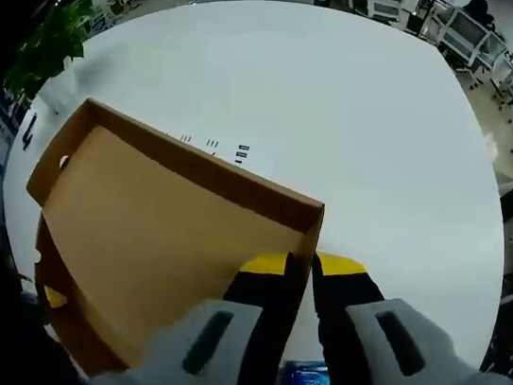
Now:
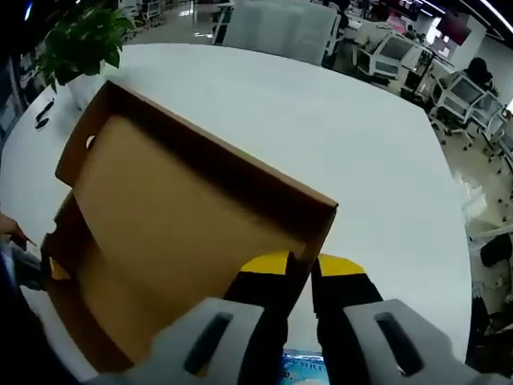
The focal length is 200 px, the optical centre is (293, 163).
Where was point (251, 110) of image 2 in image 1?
[236, 60]
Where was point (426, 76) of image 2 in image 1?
[428, 19]
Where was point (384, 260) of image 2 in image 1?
[419, 235]
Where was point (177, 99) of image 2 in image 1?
[150, 69]
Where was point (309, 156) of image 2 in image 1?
[314, 105]
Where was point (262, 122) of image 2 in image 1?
[250, 72]
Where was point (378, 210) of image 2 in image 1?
[408, 169]
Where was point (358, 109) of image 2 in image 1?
[366, 46]
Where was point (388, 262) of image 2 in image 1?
[424, 237]
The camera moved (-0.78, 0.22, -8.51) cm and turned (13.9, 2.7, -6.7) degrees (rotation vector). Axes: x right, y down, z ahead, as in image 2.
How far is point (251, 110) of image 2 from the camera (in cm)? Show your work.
In image 1: (236, 60)
Lens distortion: too large to triangulate
Depth by eye: about 44.8 cm
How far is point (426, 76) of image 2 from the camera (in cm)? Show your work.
In image 1: (428, 19)
Lens distortion: too large to triangulate
Depth by eye: about 252.5 cm
